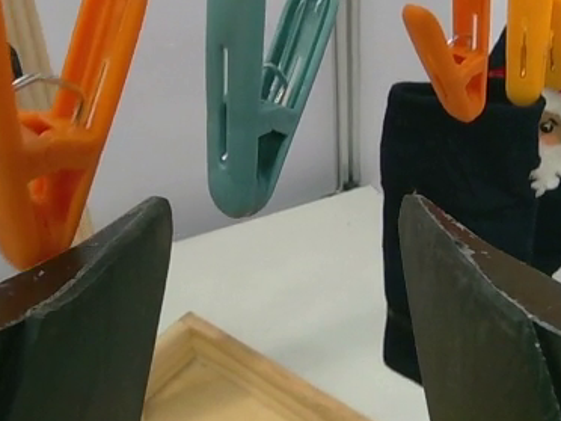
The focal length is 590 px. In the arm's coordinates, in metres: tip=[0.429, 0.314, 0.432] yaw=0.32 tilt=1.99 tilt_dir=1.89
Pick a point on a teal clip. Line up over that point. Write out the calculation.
Teal clip: at (255, 98)
Going straight down, the gripper lands at: (285, 211)
Offset right in the picture: about -0.007 m
Offset up in the picture: about -0.004 m
Picture right, in the arm's axes = (cos(yaw), sin(yaw)) = (cos(0.32), sin(0.32)) = (0.949, 0.315)
Picture up, in the arm's axes = (-sin(yaw), cos(yaw)) = (-0.315, 0.949)
Move = offset right * picture right + offset up * picture up = -0.007 * (0.949, 0.315) + (-0.004) * (-0.315, 0.949) = (-0.005, -0.006) m
Target = tip + move = (0.429, 0.314) + (-0.005, -0.006) = (0.424, 0.308) m
Distance to move = sqrt((-0.005)^2 + (-0.006)^2) = 0.008 m
Lined up already (within 0.02 m)? 0.008 < 0.02, so yes
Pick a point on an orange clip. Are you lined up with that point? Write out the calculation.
Orange clip: at (35, 144)
Going straight down, the gripper lands at: (285, 211)
Offset right in the picture: about -0.039 m
Offset up in the picture: about -0.040 m, ignoring height (the point only appears above the landing spot because of the viewpoint)
Picture right, in the arm's axes = (cos(yaw), sin(yaw)) = (cos(0.32), sin(0.32)) = (0.949, 0.315)
Picture up, in the arm's axes = (-sin(yaw), cos(yaw)) = (-0.315, 0.949)
Move = offset right * picture right + offset up * picture up = -0.039 * (0.949, 0.315) + (-0.040) * (-0.315, 0.949) = (-0.024, -0.050) m
Target = tip + move = (0.429, 0.314) + (-0.024, -0.050) = (0.405, 0.264) m
Distance to move = sqrt((-0.024)^2 + (-0.050)^2) = 0.055 m
Lined up (within 0.02 m)? 0.055 >= 0.02, so no
